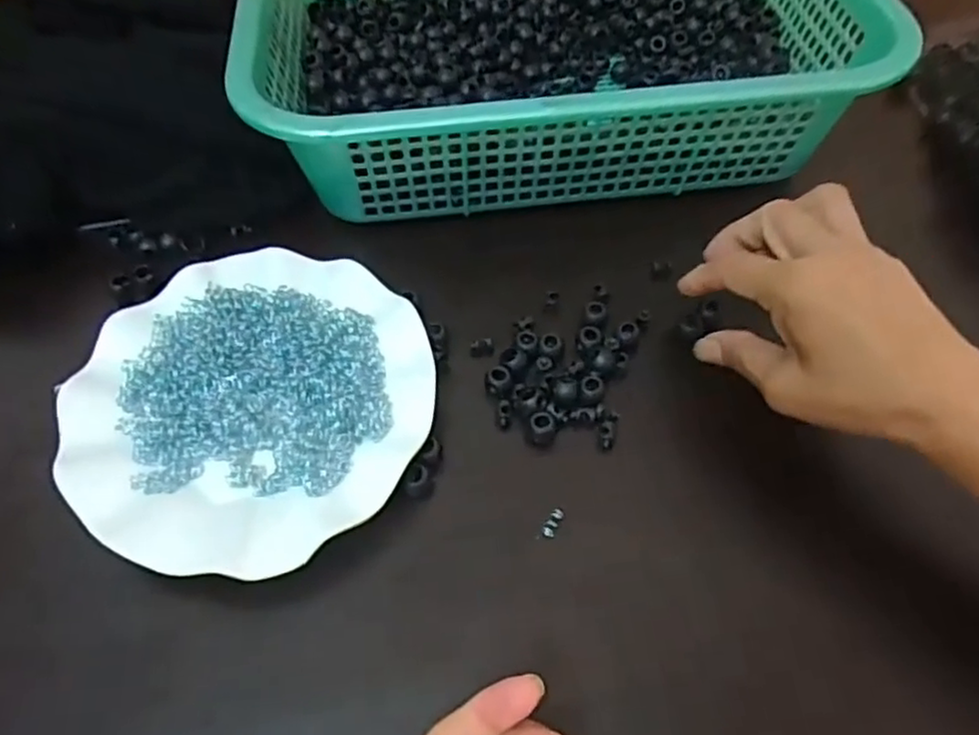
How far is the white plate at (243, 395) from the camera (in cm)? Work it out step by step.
Edge pixels: (55, 407), (436, 407)
Actual span ≈ 19.9 cm
Apparent span = 436 - 55 = 381 px
Focal length ≈ 680 px
Distance = focal length × actual span / apparent span = 680 × 19.9 / 381 = 35.5 cm
